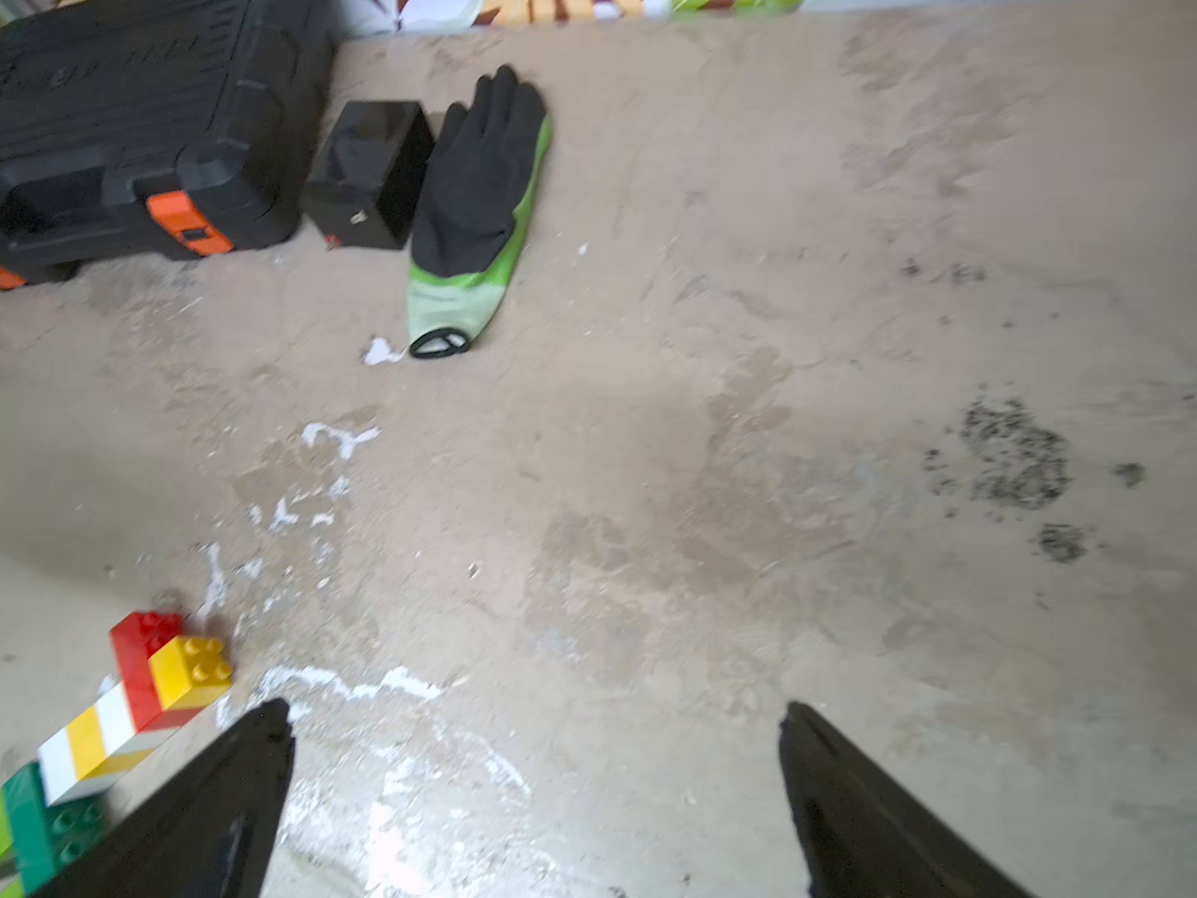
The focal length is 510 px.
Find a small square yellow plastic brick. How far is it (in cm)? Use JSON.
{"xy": [191, 671], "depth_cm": 29.3}
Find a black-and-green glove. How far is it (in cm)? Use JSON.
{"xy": [476, 200], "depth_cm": 37.8}
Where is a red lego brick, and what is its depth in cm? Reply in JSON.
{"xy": [141, 634], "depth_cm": 30.5}
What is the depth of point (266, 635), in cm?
32.0
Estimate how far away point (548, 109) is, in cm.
42.2
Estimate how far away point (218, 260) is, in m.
0.446
